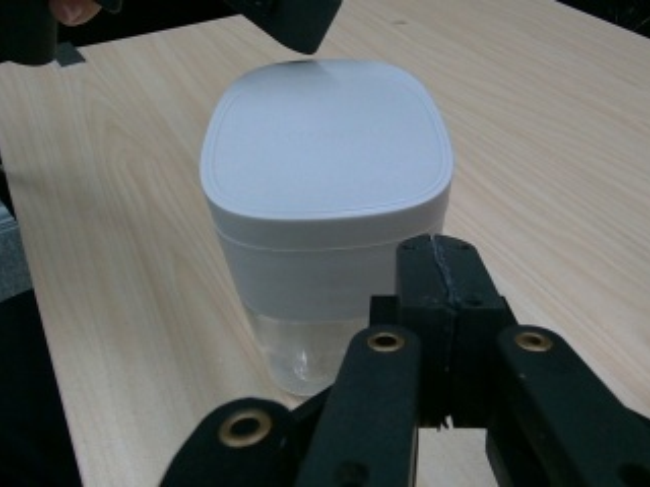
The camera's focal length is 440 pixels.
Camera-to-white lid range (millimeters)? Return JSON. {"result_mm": 126}
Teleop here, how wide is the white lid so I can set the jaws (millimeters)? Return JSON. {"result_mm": 73}
